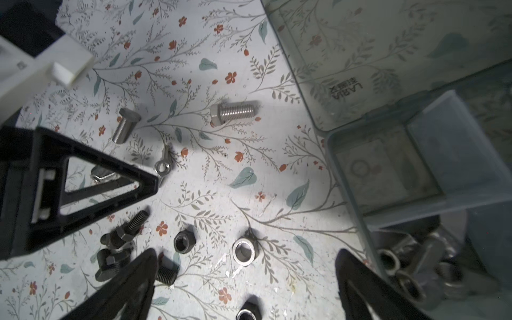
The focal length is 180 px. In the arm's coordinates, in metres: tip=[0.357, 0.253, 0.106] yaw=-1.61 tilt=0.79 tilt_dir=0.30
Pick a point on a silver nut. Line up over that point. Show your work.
Silver nut: at (245, 252)
Going straight down, the gripper lands at: (275, 234)
Offset right in the picture ≈ -0.029 m
Offset up in the picture ≈ -0.016 m
Picture right, in the arm's axes = (cos(yaw), sin(yaw)) = (cos(-1.61), sin(-1.61)) = (-0.039, -0.999)
Picture up, in the arm's axes = (-sin(yaw), cos(yaw)) = (0.999, -0.039)
Move = offset right · picture right + offset up · picture up = -0.029 · (-0.039, -0.999) + (-0.016) · (0.999, -0.039) = (-0.015, 0.030) m
Goal = tip + move = (0.357, 0.253) + (-0.015, 0.030) = (0.342, 0.283) m
Distance to move = √((-0.015)² + 0.030²) = 0.034 m
Lined up already (within 0.02 m)? 0.034 ≥ 0.02, so no
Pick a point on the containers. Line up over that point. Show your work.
Containers: at (415, 266)
Going straight down, the gripper lands at: (275, 234)
Offset right in the picture ≈ 0.095 m
Offset up in the picture ≈ -0.010 m
Picture right, in the arm's axes = (cos(yaw), sin(yaw)) = (cos(-1.61), sin(-1.61)) = (-0.039, -0.999)
Picture up, in the arm's axes = (-sin(yaw), cos(yaw)) = (0.999, -0.039)
Move = offset right · picture right + offset up · picture up = 0.095 · (-0.039, -0.999) + (-0.010) · (0.999, -0.039) = (-0.014, -0.095) m
Goal = tip + move = (0.357, 0.253) + (-0.014, -0.095) = (0.343, 0.158) m
Distance to move = √((-0.014)² + (-0.095)²) = 0.096 m
Lined up already (within 0.02 m)? 0.096 ≥ 0.02, so no
